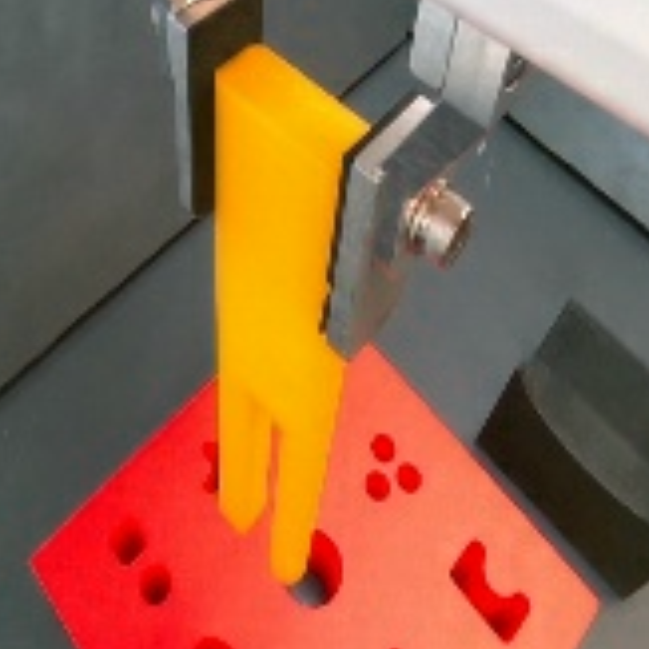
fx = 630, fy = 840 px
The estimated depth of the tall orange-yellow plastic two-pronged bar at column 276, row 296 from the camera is 15.6 centimetres.
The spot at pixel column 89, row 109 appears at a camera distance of 43.4 centimetres.
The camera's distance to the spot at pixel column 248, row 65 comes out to 14.1 centimetres.
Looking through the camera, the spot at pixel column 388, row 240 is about 12.0 centimetres away.
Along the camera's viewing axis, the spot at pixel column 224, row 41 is 13.8 centimetres out.
